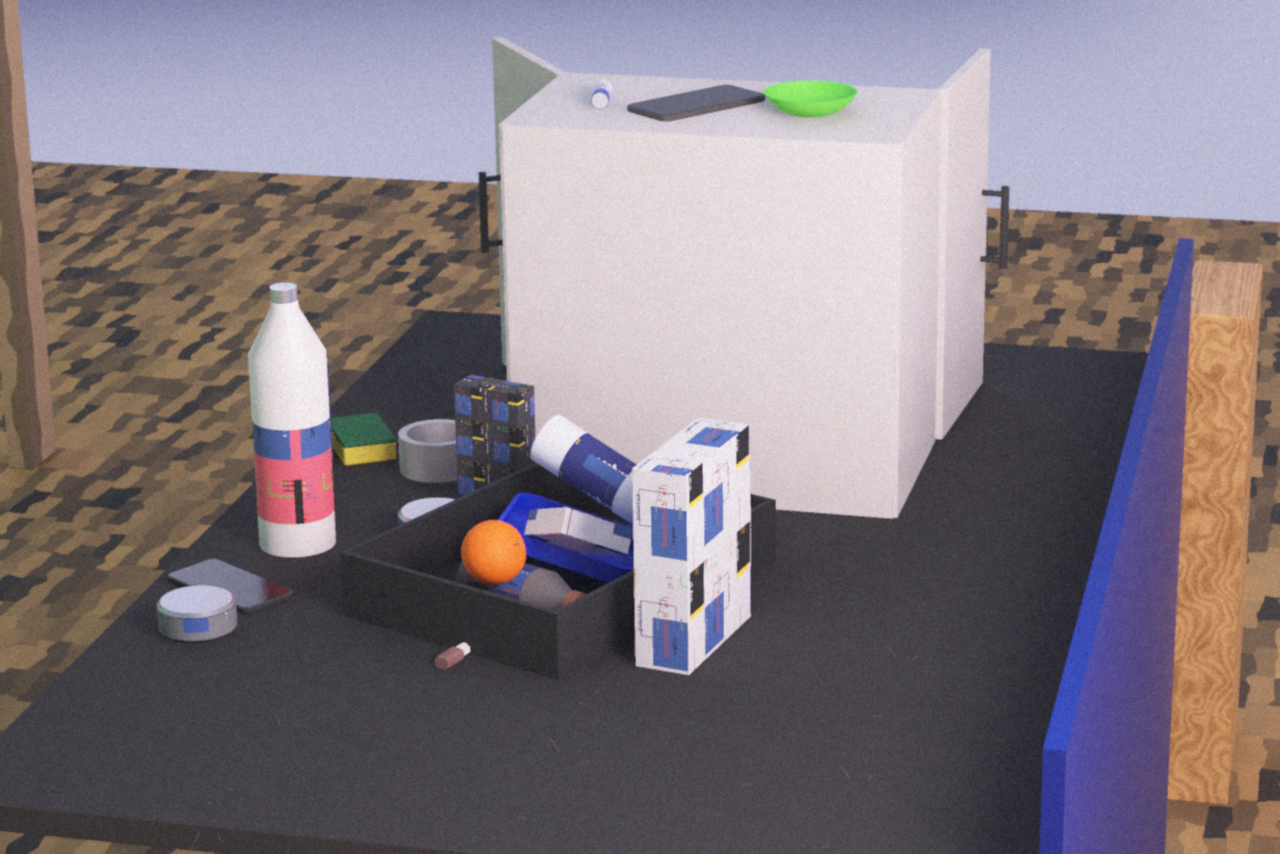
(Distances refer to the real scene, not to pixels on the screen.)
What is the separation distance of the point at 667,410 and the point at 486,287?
3.751 metres

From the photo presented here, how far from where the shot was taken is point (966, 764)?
2.986 meters

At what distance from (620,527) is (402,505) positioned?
0.426 m

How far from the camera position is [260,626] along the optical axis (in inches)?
131.22

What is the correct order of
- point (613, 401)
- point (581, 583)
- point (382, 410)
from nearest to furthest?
point (581, 583), point (613, 401), point (382, 410)

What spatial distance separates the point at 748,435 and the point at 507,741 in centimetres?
44.6

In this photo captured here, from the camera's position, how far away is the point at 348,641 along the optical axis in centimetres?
329.1

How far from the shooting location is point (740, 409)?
11.845ft

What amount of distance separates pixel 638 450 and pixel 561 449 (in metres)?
0.223

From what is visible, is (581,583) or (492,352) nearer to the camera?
(581,583)

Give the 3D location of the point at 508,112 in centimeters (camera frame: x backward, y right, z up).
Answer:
(-399.7, -17.1, 41.0)

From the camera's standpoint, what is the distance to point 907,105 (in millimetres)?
3629

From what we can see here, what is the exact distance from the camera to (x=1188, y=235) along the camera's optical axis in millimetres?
7678

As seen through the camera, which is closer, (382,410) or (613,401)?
(613,401)

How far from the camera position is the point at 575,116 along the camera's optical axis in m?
3.603

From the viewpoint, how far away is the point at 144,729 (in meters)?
3.090

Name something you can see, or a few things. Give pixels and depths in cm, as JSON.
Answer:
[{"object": "bowl", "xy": [810, 97], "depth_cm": 363.9}]

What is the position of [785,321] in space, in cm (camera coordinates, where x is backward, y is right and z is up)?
(-355.9, 16.9, 12.3)
